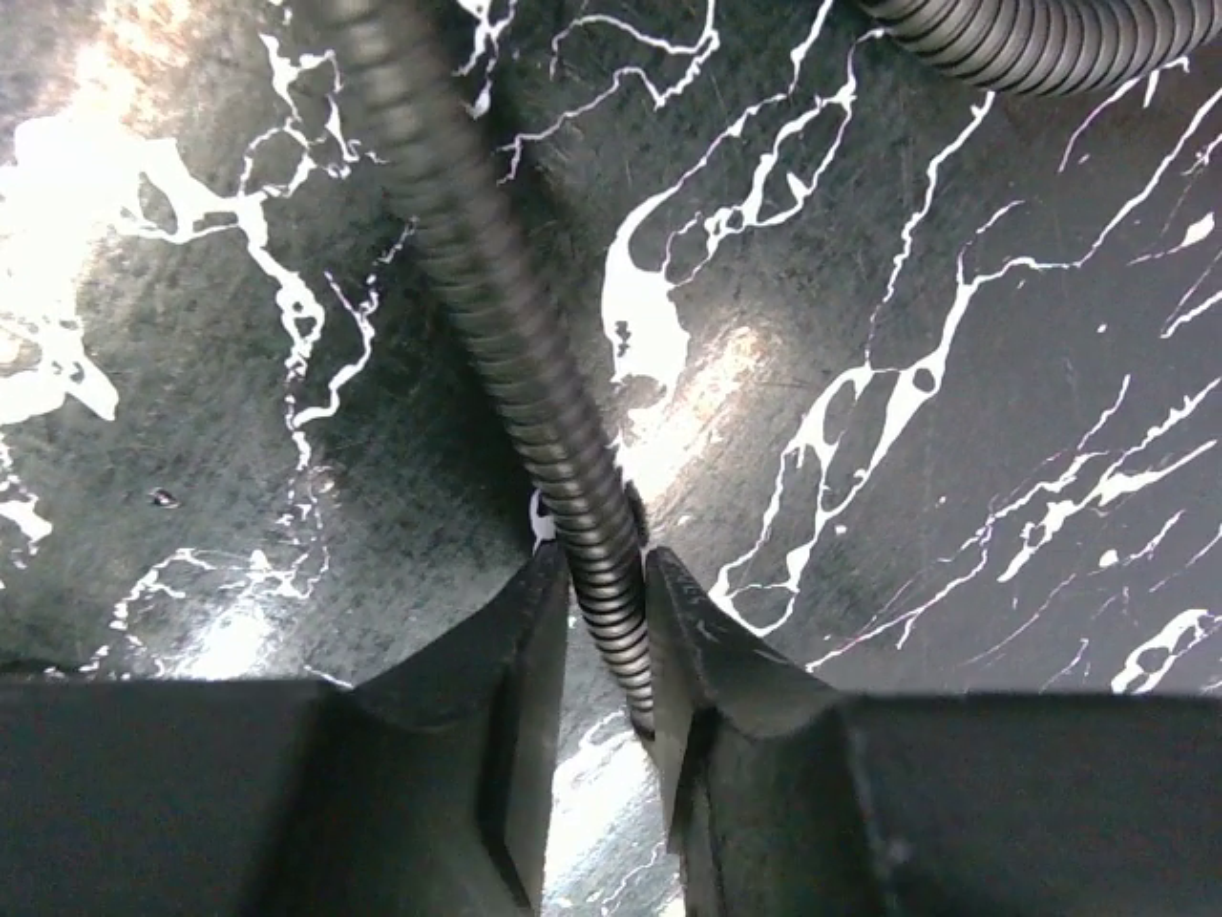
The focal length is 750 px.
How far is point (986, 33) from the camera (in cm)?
10.8
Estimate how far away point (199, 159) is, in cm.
10.0
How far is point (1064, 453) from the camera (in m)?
0.177
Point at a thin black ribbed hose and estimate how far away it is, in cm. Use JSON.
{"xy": [440, 176], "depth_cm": 10.2}
